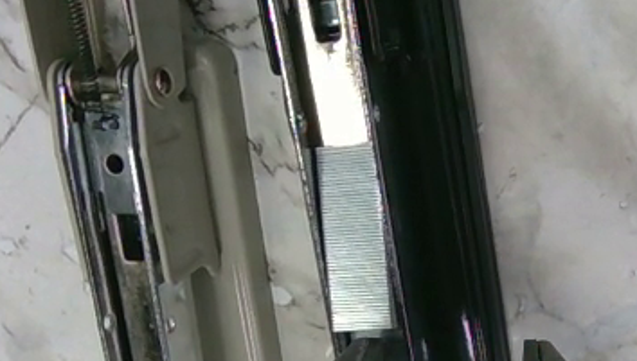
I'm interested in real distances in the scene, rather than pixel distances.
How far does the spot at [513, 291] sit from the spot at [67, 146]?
9.7 cm
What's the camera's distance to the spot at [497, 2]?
15.8 cm
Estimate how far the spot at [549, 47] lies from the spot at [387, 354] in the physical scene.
7.0 cm
